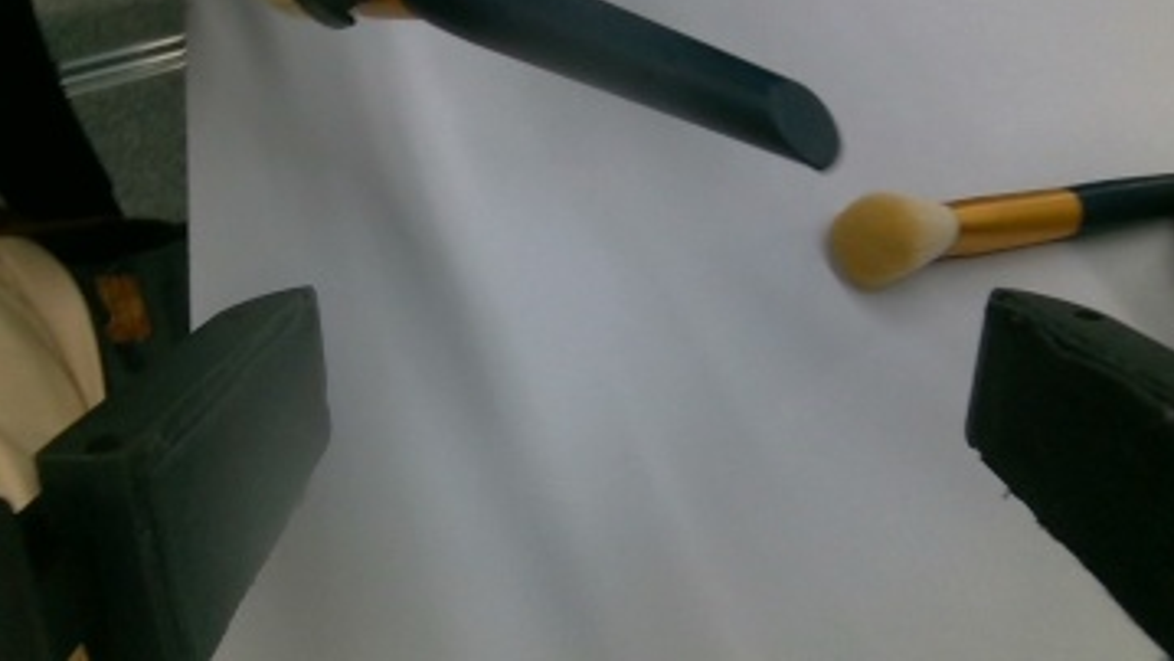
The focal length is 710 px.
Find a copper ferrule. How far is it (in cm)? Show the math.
Position in the image: (1015, 220)
Endpoints: (1009, 194), (1015, 246)
Size in pixels = sqrt((1015 - 1009)**2 + (246 - 194)**2) = 52 px
Physical size ~ 1.7 cm
Distance from the camera = focal length * physical size / size in pixels = 710 * 1.7 / 52 = 23.2 cm
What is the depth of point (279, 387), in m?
0.080
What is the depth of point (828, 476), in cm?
20.1
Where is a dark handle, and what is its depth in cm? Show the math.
Position in the image: (511, 11)
Endpoints: (607, 89), (635, 19)
Size in pixels = sqrt((635 - 607)**2 + (89 - 19)**2) = 75 px
Physical size ~ 1.3 cm
Distance from the camera = focal length * physical size / size in pixels = 710 * 1.3 / 75 = 12.3 cm
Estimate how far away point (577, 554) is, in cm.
19.2
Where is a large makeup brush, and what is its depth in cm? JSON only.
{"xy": [894, 230], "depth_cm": 21.7}
